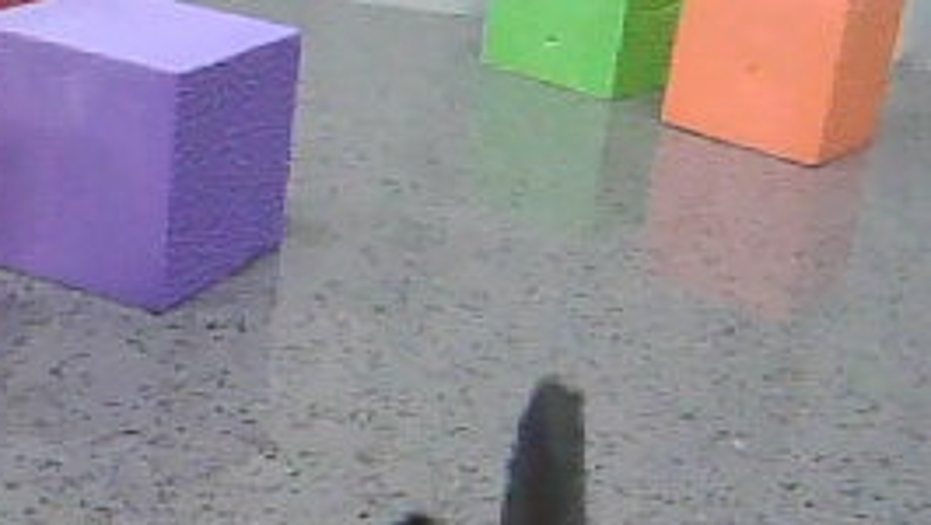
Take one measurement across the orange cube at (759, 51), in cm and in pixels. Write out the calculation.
Physical size ≈ 8.0 cm
Edges: (676, 33), (888, 79)
Size in the image = sqrt((888 - 676)^2 + (79 - 33)^2) = 217 px
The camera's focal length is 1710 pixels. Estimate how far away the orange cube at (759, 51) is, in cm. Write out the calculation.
Distance = focal length * physical size / size in the image = 1710 * 8.0 / 217 = 63.0 cm
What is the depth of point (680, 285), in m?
0.476
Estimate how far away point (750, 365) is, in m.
0.429
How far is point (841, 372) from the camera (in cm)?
43.2
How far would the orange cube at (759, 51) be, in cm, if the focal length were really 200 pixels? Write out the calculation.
Distance = focal length * physical size / size in the image = 200 * 8.0 / 217 = 7.4 cm
